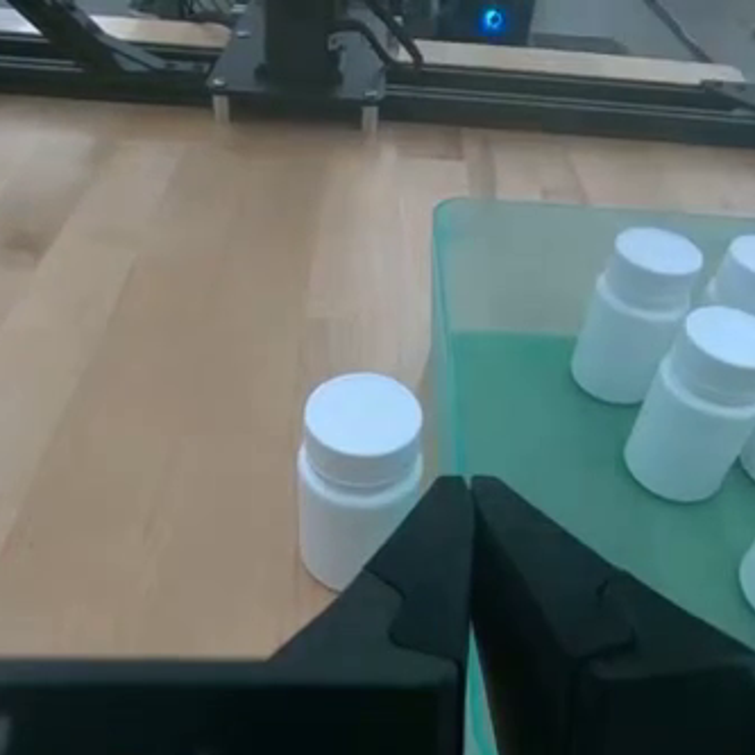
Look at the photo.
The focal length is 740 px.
<question>Would a person facing the camera see the bottle at pixel (706, 397) to the left of the cap at pixel (363, 409)?</question>
<answer>yes</answer>
<question>If the cap at pixel (363, 409) tows the bottle at pixel (706, 397) behind it, which way is the pair heading in the image, left or right?</question>
<answer>left</answer>
